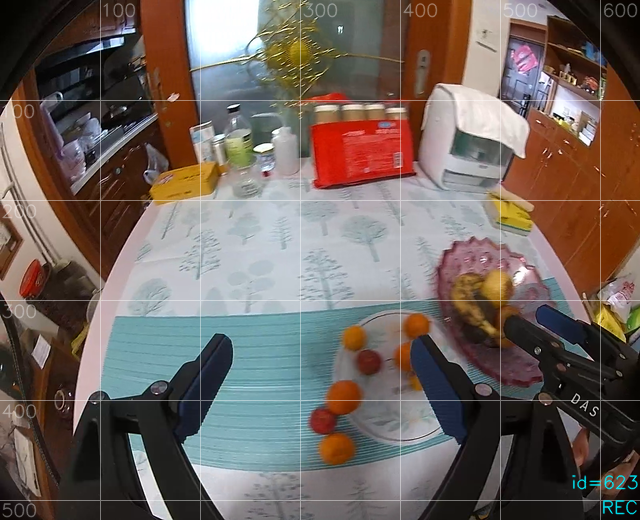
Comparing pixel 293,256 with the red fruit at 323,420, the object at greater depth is pixel 293,256.
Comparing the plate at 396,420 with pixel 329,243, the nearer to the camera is the plate at 396,420.
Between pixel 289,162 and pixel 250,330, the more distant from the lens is pixel 289,162.
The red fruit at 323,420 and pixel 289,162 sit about 58.5 centimetres from each other.
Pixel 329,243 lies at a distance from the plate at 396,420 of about 32.9 centimetres.
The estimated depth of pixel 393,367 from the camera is 31.8 centimetres.
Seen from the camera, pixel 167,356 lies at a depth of 31.5 centimetres.
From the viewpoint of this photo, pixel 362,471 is 22.8 centimetres away.
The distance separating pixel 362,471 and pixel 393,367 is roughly 15.3 centimetres.
